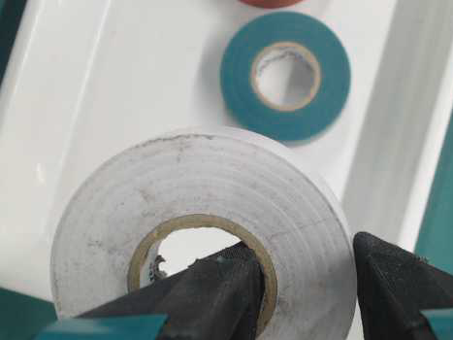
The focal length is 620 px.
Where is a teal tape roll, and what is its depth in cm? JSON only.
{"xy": [289, 33], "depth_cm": 32.9}
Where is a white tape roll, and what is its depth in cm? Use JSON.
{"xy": [236, 177], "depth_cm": 13.6}
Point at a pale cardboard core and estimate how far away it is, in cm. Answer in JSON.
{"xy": [285, 75], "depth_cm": 34.6}
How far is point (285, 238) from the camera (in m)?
0.141
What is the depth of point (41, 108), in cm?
32.6
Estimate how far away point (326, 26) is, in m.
0.329
